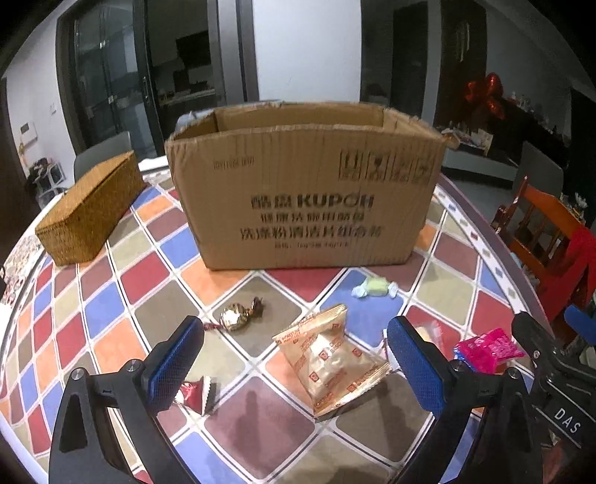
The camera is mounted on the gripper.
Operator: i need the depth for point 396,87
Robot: Approximately 91.5 in
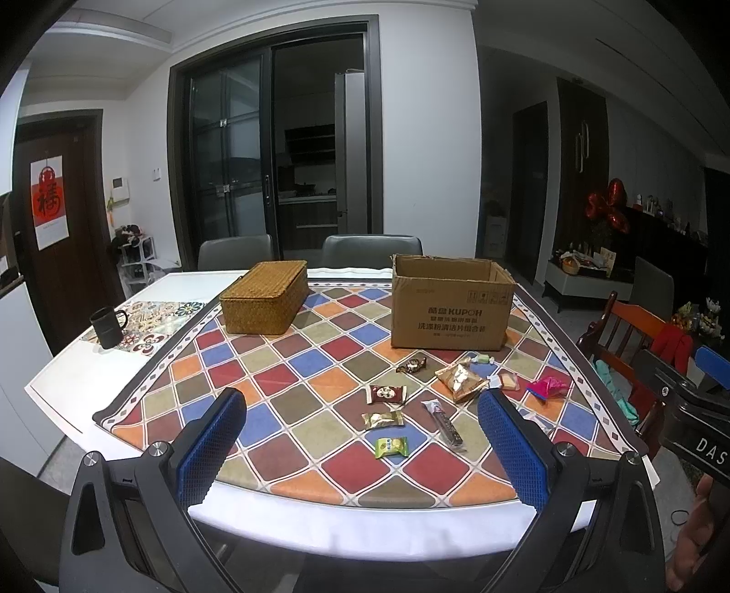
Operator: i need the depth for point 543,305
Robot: Approximately 88.1 in
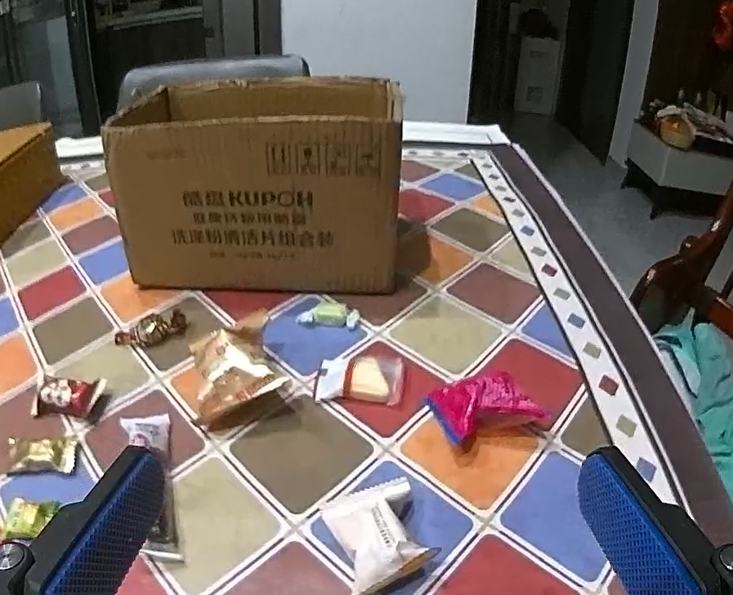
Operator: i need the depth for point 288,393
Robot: Approximately 12.9 in
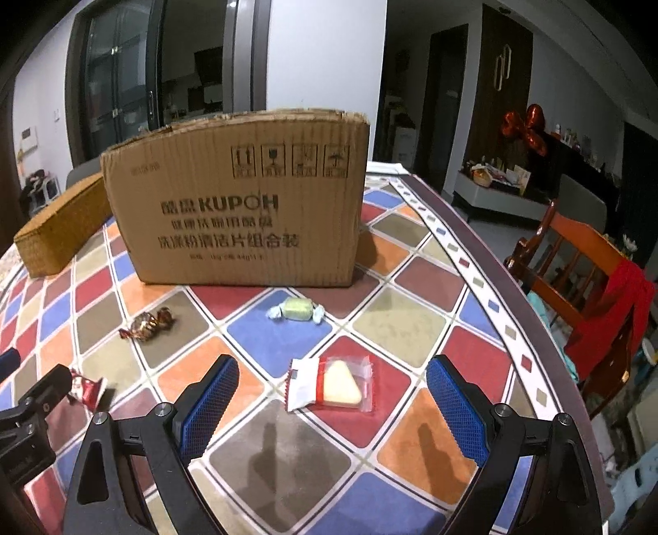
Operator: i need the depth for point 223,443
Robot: Approximately 4.9 in
